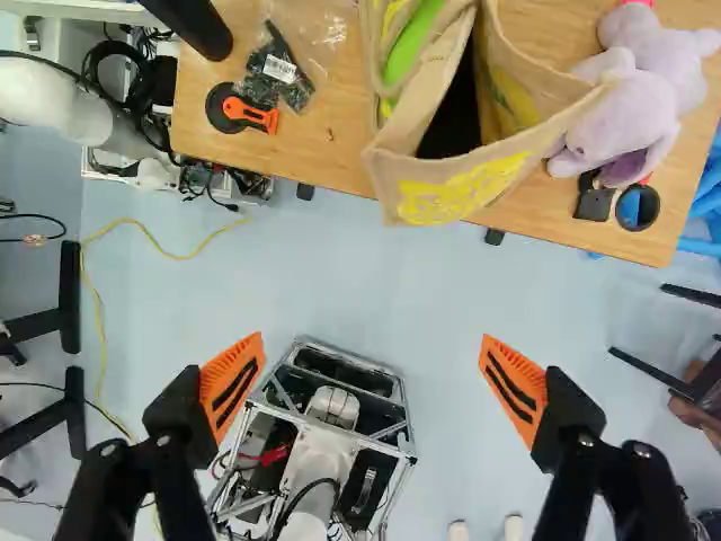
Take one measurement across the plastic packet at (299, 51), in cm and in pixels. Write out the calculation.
Actual size ~ 14.7 cm
Edges: (257, 39), (332, 62)
Apparent size = sqrt((332 - 257)**2 + (62 - 39)**2) = 78 px
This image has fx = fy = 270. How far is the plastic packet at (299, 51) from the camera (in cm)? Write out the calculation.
Depth = focal length * actual size / apparent size = 270 * 14.7 / 78 = 50.9 cm
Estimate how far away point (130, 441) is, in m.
1.498
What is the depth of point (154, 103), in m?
0.696
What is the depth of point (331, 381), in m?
1.010
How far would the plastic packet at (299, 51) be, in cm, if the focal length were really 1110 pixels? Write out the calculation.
Depth = focal length * actual size / apparent size = 1110 * 14.7 / 78 = 209.2 cm
